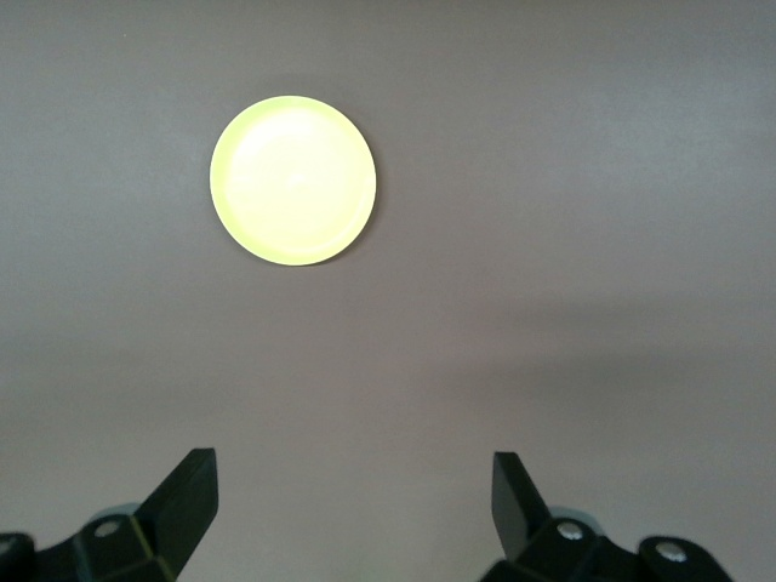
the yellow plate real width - 18 centimetres
